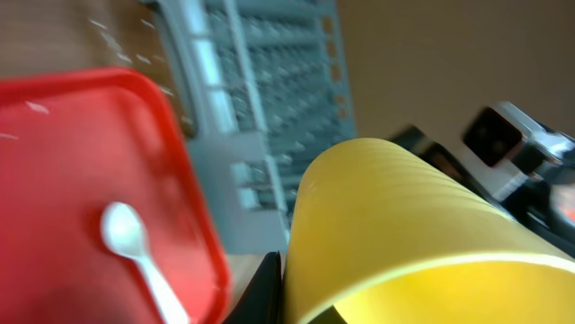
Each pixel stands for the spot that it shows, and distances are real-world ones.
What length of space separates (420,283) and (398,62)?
2.298 ft

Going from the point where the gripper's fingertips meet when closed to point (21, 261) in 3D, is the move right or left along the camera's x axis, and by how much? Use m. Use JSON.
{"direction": "left", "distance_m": 0.175}

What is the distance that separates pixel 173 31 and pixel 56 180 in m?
0.174

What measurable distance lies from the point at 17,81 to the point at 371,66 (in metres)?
0.696

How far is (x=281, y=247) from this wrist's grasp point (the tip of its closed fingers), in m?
0.268

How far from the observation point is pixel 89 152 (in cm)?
23.5

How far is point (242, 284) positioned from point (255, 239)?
0.324ft

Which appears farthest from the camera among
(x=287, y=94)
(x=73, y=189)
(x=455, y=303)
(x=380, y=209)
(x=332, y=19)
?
(x=332, y=19)

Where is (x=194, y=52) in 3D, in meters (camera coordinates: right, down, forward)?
(-0.093, -0.110, 0.291)

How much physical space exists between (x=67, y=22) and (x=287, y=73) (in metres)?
0.391

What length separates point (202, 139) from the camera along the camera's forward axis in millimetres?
327

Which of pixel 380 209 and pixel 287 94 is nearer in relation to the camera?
pixel 380 209

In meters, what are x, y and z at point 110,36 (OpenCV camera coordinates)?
(-0.162, -0.115, 0.264)

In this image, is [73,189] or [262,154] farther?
[262,154]

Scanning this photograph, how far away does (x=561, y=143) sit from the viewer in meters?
0.213

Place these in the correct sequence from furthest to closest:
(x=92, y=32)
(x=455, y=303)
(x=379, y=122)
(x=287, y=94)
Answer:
1. (x=379, y=122)
2. (x=287, y=94)
3. (x=92, y=32)
4. (x=455, y=303)

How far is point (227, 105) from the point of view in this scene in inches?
12.22

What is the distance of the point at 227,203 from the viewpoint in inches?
13.77

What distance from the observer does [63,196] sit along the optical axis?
8.47 inches

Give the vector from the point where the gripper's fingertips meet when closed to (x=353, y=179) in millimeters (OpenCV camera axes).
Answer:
(23, -28, 4)

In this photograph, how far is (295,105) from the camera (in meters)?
0.597

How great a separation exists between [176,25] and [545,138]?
331mm

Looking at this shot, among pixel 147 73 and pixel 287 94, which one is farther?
pixel 287 94

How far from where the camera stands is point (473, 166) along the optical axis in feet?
0.840

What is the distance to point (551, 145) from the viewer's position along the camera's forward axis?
21.2 cm

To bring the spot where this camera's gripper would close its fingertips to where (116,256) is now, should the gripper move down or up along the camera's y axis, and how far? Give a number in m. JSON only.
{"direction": "down", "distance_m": 0.046}

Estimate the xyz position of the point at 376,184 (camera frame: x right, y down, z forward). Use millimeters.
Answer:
(27, 7, 90)
